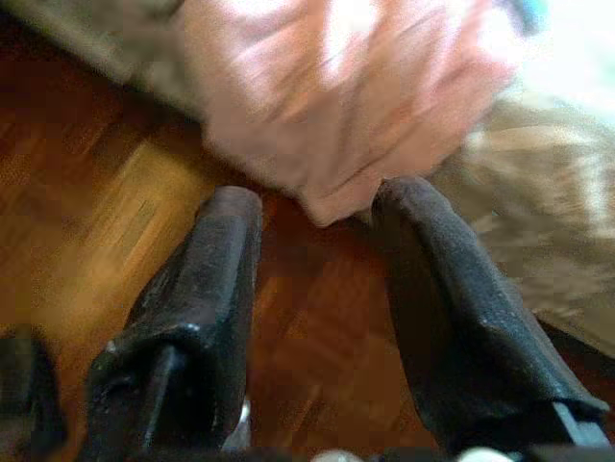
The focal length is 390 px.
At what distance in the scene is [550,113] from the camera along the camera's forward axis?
31.4 centimetres

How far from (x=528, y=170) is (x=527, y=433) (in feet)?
1.06

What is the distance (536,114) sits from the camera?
1.027 ft

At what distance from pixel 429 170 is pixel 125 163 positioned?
0.55m

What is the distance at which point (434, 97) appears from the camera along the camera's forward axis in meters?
0.29

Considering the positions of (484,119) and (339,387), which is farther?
(339,387)

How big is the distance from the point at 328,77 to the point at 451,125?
10.7 cm

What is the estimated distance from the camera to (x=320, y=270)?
0.72 m

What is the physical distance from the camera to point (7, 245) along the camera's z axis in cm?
62.4

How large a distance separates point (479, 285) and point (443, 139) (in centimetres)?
27.9

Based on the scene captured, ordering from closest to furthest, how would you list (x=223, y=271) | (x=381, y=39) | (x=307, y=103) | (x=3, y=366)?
1. (x=223, y=271)
2. (x=381, y=39)
3. (x=307, y=103)
4. (x=3, y=366)

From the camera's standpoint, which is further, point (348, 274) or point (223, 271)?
point (348, 274)

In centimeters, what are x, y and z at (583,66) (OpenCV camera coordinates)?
(23.7, -13.8, 32.1)

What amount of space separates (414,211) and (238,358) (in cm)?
4.4

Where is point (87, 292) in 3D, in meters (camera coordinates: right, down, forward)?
(-0.361, 0.104, 0.635)

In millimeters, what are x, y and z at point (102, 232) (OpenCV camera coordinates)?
(-345, 5, 650)

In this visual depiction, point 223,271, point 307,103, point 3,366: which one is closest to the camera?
point 223,271

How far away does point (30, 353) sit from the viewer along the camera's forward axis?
23.81 inches

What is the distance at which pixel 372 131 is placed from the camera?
328mm

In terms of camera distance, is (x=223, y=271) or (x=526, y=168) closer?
(x=223, y=271)

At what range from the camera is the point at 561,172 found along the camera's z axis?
32.5cm

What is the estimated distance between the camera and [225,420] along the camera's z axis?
0.07 m

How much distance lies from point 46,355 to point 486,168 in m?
0.69
